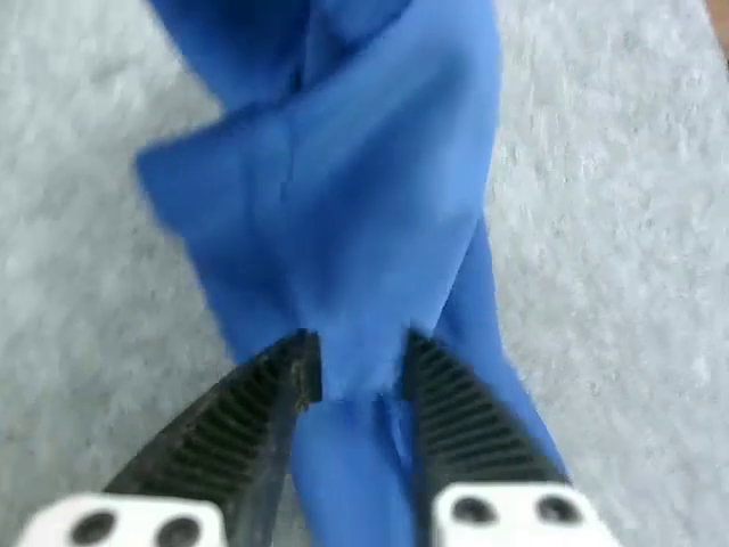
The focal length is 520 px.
Of the surface at (171, 483) and the surface at (359, 466), the lower depth value goes to the surface at (171, 483).
Of the surface at (580, 517) and the surface at (142, 62), the shallower in depth is the surface at (580, 517).
The distance from the surface at (359, 466) to the surface at (142, 62) is 18 centimeters.
Seen from the camera, the surface at (209, 46) lies at a depth of 21 centimeters.
The nearer to the camera, of the surface at (243, 16) and the surface at (565, 92), is the surface at (243, 16).
Taking depth into account, the surface at (580, 517) and the surface at (565, 92) are 25 centimeters apart.
